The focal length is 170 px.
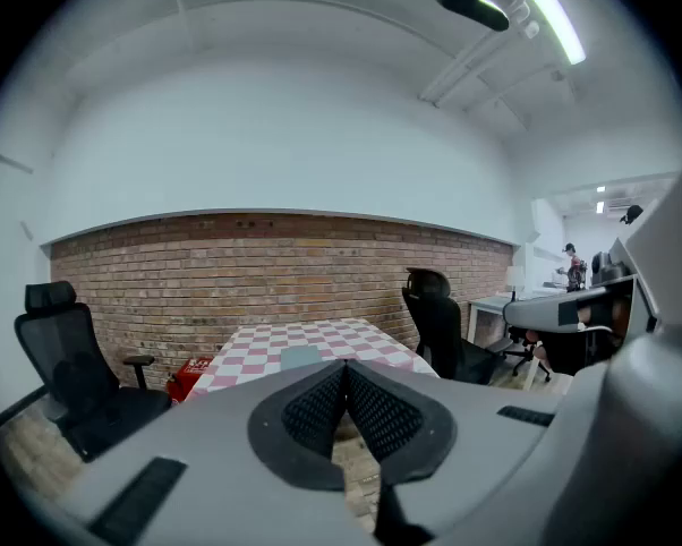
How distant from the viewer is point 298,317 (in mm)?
1038

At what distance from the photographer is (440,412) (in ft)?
0.140

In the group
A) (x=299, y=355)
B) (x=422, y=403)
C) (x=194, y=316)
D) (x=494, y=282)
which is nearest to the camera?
(x=422, y=403)

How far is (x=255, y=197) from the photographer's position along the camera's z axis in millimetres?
826

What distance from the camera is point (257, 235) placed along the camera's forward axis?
95.8cm

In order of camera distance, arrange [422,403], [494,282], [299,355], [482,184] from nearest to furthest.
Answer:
1. [422,403]
2. [299,355]
3. [482,184]
4. [494,282]

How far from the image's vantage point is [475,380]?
79.8 centimetres

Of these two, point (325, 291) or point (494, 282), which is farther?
point (494, 282)

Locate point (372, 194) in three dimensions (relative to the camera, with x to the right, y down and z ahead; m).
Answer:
(0.196, -0.501, 1.020)

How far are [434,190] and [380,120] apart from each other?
0.686 metres

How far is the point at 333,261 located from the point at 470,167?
1724mm

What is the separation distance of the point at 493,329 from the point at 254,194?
2883 millimetres

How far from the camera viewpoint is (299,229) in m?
1.029

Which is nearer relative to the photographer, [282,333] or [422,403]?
[422,403]

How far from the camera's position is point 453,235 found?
1425 millimetres

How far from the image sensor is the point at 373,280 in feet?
3.880

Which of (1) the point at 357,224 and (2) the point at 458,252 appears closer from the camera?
(1) the point at 357,224

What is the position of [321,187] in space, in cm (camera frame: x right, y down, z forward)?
(-11.5, -49.4, 92.6)

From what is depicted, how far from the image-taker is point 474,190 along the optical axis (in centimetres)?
135.0

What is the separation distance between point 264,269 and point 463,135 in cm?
235.2

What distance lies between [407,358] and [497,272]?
2104mm

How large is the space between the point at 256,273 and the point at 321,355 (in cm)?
62.5

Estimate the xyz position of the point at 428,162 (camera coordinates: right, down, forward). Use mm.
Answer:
(708, -902, 1160)
